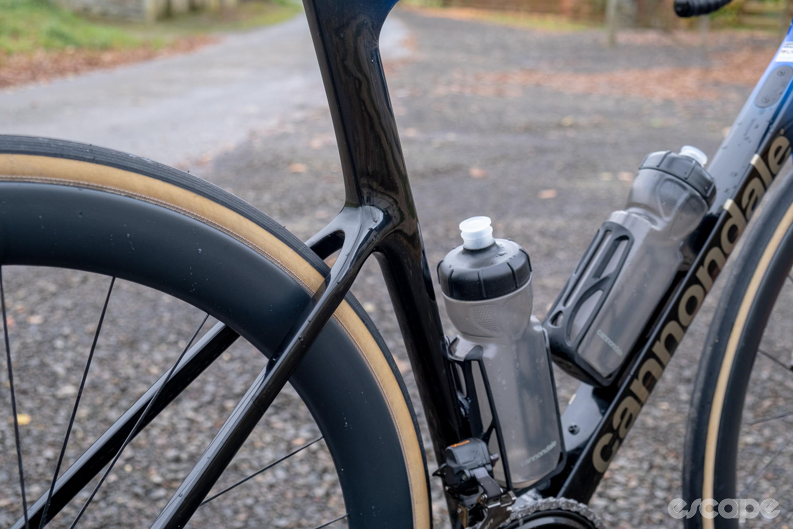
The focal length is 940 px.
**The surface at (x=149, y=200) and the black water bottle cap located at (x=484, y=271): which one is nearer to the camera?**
the surface at (x=149, y=200)

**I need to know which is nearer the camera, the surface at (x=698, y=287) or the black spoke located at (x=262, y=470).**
the black spoke located at (x=262, y=470)

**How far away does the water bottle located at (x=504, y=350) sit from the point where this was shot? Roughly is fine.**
approximately 79 cm

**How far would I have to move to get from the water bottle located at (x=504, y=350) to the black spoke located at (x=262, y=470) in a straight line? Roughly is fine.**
approximately 22 cm

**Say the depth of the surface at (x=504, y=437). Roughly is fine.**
approximately 80 cm

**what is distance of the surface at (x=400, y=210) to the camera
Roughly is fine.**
approximately 74 cm

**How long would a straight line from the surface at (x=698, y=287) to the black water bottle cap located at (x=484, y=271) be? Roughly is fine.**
approximately 23 cm

